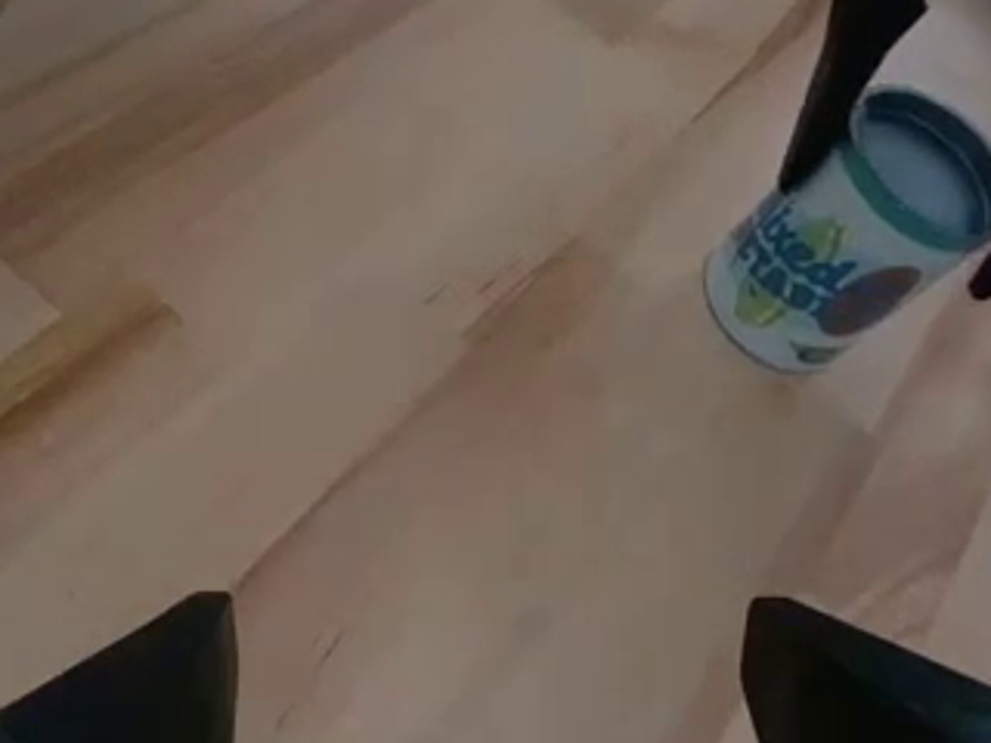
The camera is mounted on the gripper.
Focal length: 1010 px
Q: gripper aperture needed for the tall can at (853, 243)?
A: 5.2 cm
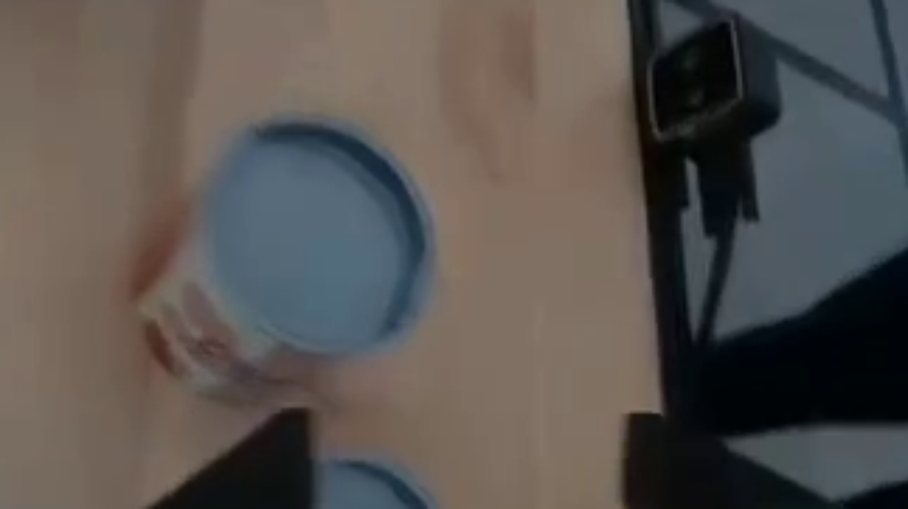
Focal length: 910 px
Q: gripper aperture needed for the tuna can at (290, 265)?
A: 6.0 cm
